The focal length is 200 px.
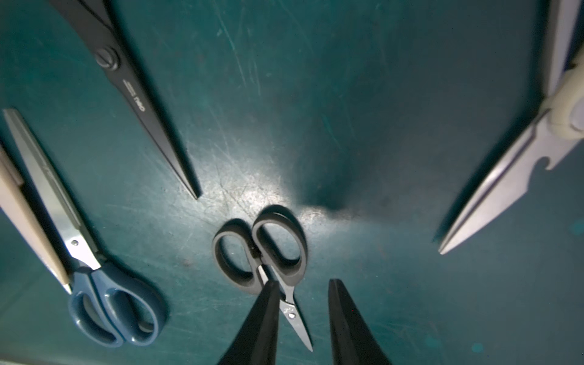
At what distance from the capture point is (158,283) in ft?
0.51

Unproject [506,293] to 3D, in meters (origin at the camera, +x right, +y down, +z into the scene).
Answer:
(0.140, 0.068, 0.133)

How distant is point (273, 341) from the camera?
3.27 inches

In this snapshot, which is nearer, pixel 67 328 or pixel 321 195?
pixel 321 195

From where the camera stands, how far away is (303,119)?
0.11 meters

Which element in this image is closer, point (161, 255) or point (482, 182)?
point (482, 182)

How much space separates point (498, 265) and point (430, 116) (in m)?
0.10

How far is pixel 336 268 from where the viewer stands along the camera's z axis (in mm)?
137

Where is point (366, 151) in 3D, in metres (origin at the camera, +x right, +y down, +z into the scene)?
(0.040, -0.015, 0.111)

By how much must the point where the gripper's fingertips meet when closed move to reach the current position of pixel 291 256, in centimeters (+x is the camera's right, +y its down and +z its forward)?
(-0.1, -0.3, 4.2)

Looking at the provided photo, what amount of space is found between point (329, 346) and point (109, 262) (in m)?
0.18

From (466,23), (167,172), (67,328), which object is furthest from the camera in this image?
(67,328)

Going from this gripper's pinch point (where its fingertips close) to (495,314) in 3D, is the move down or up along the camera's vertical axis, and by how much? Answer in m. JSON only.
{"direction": "down", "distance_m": 0.034}

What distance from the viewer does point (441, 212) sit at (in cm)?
11.9

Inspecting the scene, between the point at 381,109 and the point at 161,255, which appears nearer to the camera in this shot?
the point at 381,109

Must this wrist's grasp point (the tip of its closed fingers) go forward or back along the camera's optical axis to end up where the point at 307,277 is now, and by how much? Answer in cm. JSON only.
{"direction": "forward", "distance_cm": 4.7}

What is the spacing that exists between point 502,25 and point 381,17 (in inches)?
2.07

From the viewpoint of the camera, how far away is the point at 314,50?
9.8cm

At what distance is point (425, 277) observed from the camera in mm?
134

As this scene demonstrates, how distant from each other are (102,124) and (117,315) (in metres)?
0.13

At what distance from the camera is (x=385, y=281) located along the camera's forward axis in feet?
0.45

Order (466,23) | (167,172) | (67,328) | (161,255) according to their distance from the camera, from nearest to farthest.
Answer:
(466,23) < (167,172) < (161,255) < (67,328)

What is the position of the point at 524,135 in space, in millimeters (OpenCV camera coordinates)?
(114, -21, 100)

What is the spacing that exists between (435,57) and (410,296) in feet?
0.44

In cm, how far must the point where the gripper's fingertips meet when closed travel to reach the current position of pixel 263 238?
4.5

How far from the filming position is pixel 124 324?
0.518 ft

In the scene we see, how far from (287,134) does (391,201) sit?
7.0 cm
